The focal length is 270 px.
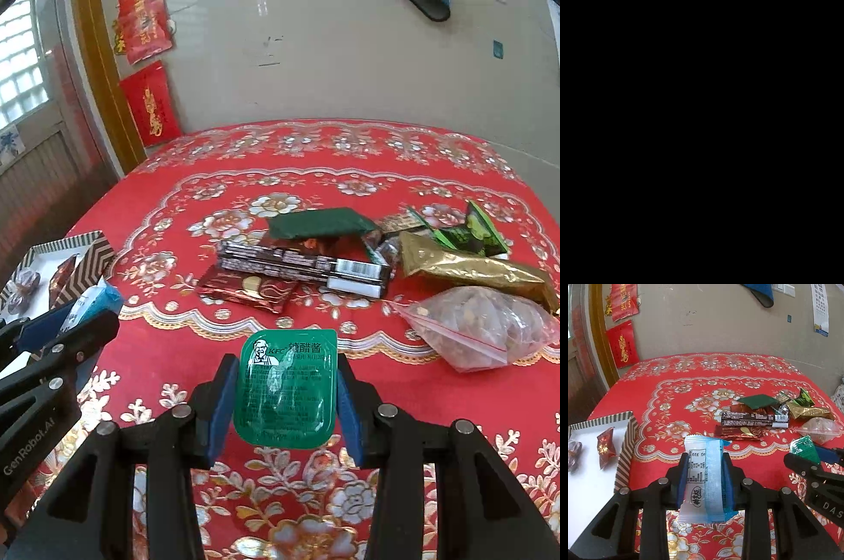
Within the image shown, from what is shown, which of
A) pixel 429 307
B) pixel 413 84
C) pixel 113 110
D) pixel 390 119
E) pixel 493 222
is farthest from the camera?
pixel 113 110

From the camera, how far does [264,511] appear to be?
0.110 metres

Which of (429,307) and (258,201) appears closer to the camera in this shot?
(429,307)

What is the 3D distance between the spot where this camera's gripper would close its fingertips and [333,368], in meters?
0.032

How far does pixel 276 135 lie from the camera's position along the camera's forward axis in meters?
0.488

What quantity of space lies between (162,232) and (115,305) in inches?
7.50

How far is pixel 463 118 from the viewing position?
441 millimetres

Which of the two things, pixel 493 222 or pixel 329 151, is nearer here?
pixel 493 222

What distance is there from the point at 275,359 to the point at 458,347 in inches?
4.08

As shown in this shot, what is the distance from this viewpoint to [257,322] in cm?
20.1

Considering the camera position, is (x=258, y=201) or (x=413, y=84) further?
(x=413, y=84)

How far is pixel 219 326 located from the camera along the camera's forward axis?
20.3 centimetres

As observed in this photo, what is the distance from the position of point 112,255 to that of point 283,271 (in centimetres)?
23.4

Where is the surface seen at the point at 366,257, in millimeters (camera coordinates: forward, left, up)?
(229, -77, 20)

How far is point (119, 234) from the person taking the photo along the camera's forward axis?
1.079 feet

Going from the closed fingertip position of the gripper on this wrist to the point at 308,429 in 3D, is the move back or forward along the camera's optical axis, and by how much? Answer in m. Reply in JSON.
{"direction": "back", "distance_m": 0.037}

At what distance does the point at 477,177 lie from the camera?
1.034 feet

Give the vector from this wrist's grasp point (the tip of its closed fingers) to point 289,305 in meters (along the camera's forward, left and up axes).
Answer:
(0.080, -0.005, 0.022)

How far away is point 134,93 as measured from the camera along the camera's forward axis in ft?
1.842

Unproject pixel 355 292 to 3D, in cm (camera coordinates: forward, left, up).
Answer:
(19.8, -5.8, -0.9)

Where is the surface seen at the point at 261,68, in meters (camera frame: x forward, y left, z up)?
(0.489, 0.045, 0.512)

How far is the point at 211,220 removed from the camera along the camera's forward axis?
0.302 m

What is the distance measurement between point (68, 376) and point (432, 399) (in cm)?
20.4

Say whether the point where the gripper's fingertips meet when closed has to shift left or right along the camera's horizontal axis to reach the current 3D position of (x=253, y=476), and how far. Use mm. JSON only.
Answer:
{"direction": "left", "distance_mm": 19}

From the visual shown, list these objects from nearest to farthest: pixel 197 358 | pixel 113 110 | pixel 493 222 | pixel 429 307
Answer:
pixel 429 307 < pixel 197 358 < pixel 493 222 < pixel 113 110

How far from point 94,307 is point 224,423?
10.6 cm
